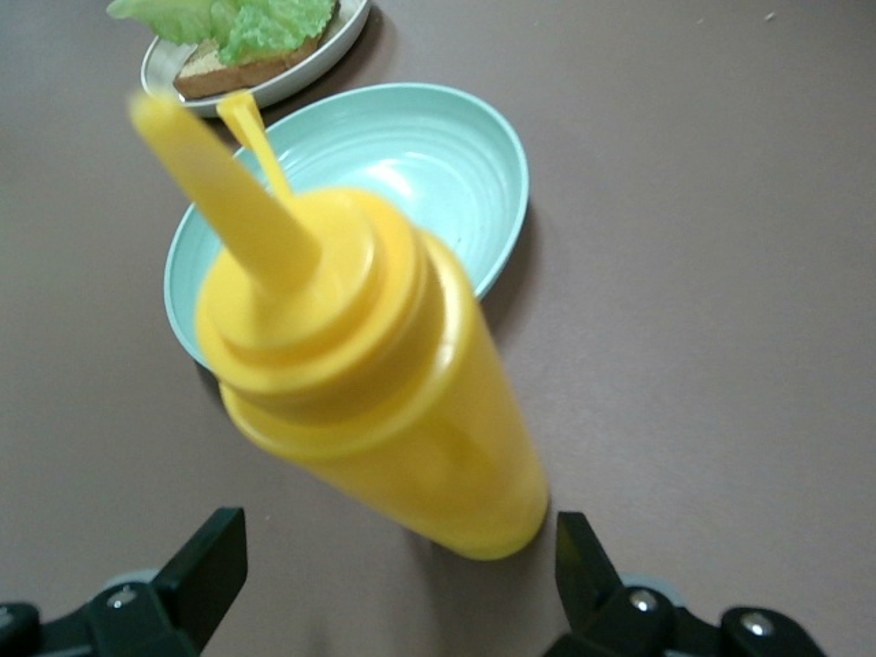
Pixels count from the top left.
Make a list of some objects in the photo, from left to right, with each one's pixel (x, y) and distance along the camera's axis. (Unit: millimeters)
- white plate: [163, 60], 429 mm
- bread slice: [201, 75], 398 mm
- yellow squeeze bottle: [338, 334], 74 mm
- turquoise plate: [446, 158], 297 mm

